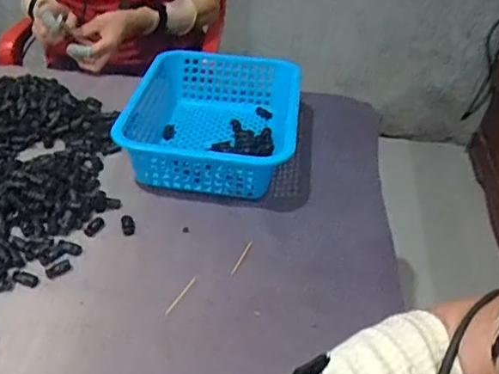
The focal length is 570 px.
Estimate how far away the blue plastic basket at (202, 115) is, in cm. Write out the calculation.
Opposite edges: (110, 131), (298, 131)
True size ≈ 25.7 cm
Apparent size = 298 − 110 = 188 px
Depth = focal length × true size ÷ apparent size = 570 × 25.7 ÷ 188 = 77.9 cm
